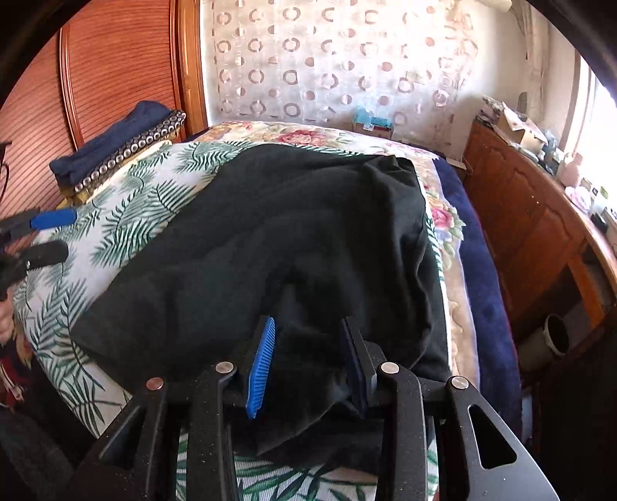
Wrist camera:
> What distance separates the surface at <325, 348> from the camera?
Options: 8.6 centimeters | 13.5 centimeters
13.5 centimeters
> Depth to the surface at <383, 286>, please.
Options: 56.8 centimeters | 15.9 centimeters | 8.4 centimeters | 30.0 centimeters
15.9 centimeters
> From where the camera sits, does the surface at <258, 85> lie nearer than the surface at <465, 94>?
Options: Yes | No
No
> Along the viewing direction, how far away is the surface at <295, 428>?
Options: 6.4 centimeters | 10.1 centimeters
10.1 centimeters
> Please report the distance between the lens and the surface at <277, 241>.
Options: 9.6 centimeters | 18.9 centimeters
18.9 centimeters
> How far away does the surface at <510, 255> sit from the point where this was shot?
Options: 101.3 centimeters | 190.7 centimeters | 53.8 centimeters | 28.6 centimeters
101.3 centimeters
